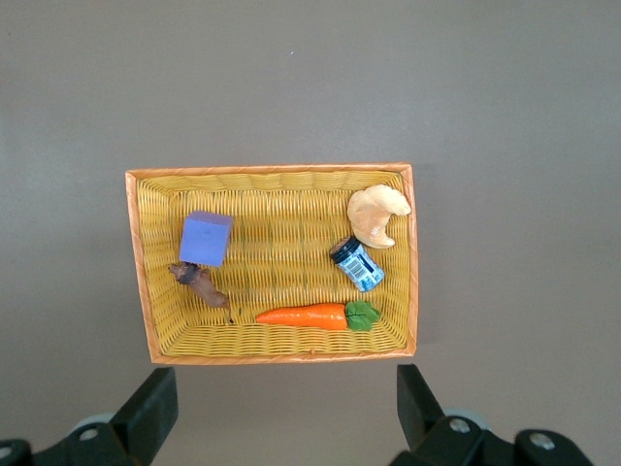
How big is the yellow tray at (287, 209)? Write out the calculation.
Actual span ≈ 39.9 cm
Edges: (136, 267), (417, 260)
Span in the image = √((417 - 136)² + (267 - 260)²) = 281 px
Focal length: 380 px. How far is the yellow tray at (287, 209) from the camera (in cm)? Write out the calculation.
Distance = focal length × actual span / span in the image = 380 × 39.9 / 281 = 54.0 cm
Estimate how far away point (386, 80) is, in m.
0.558
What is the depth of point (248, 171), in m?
0.508
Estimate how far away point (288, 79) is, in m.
0.556
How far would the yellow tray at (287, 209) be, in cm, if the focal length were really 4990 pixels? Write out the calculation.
Distance = focal length × actual span / span in the image = 4990 × 39.9 / 281 = 708.5 cm
